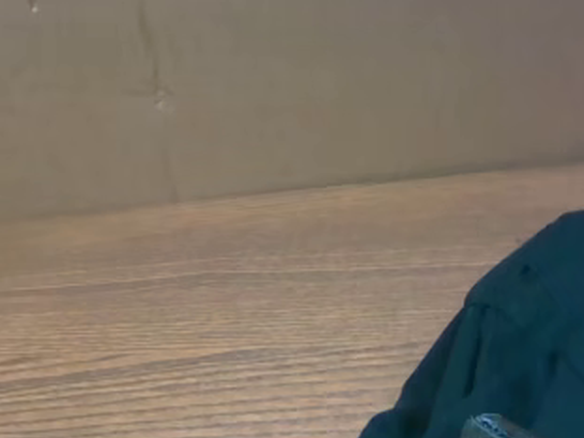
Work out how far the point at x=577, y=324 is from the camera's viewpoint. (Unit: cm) 37.4 centimetres.
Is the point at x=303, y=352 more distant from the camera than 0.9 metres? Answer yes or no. No.
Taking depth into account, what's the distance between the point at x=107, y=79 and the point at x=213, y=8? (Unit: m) 0.122 metres.
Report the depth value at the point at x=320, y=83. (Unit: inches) 22.9 inches.
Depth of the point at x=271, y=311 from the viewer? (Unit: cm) 44.7 centimetres.
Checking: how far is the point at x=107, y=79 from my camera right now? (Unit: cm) 57.0 centimetres.
